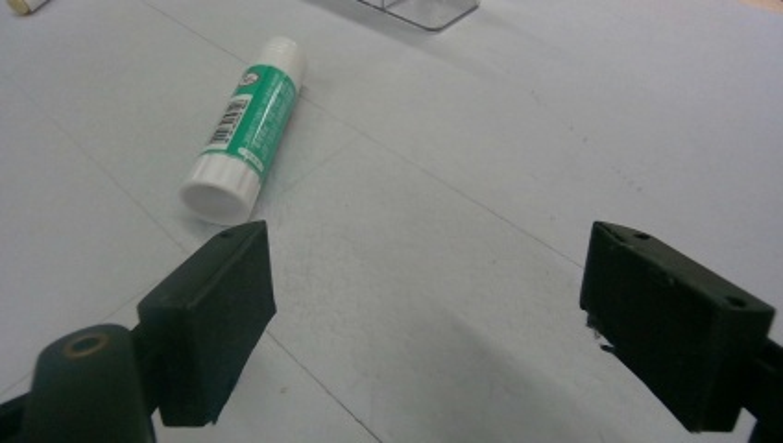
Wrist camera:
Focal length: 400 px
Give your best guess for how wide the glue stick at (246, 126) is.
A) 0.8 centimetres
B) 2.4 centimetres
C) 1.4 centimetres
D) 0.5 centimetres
B
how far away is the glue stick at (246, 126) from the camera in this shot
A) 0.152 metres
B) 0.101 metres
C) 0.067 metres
A
